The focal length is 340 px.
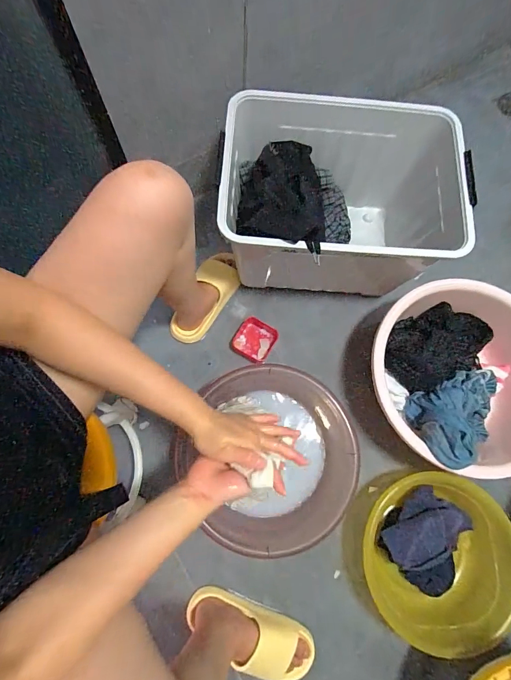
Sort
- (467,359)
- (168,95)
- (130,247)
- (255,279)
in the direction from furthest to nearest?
(255,279) → (467,359) → (168,95) → (130,247)

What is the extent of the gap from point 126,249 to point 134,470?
0.455 m

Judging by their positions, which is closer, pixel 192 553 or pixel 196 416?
pixel 196 416

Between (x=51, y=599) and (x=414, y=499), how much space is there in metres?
0.671

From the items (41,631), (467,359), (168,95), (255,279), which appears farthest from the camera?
(255,279)

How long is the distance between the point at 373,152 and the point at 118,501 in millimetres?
857

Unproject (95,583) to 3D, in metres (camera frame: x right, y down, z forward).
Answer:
(-0.162, 0.245, 0.347)

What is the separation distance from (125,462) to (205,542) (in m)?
0.242

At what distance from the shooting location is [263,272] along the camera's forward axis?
837mm

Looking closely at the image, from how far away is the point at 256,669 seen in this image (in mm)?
639

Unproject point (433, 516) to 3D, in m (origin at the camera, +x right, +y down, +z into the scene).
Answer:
(0.358, 0.354, 0.690)

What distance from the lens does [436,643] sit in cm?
60.6

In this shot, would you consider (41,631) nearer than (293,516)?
Yes

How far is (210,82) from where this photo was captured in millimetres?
624

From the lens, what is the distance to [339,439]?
29.55 inches

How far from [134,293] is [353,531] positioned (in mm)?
664

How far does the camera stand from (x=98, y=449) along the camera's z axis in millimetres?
566

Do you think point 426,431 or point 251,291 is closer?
point 426,431

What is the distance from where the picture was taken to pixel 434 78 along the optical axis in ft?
3.495

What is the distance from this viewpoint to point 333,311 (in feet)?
2.793

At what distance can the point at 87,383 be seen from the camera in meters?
0.495

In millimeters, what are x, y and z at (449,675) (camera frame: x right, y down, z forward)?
(370, 641, 656)

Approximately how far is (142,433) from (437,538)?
0.647 m
